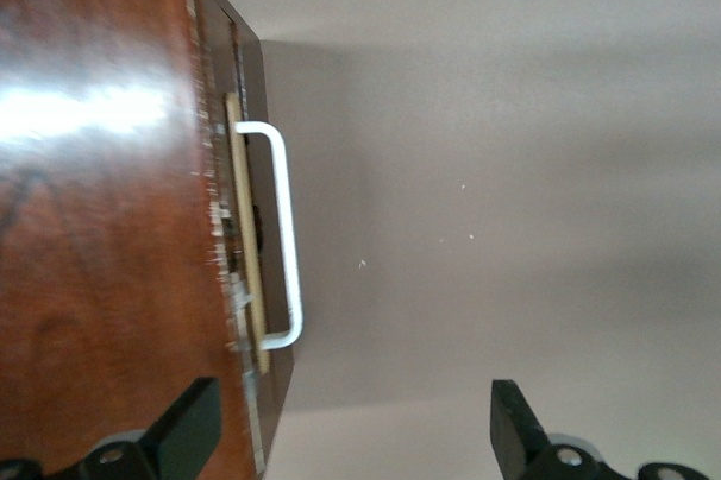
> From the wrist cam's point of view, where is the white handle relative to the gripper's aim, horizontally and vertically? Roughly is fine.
Left: 8 centimetres, up: 12 centimetres
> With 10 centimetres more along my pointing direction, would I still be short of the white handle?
Yes
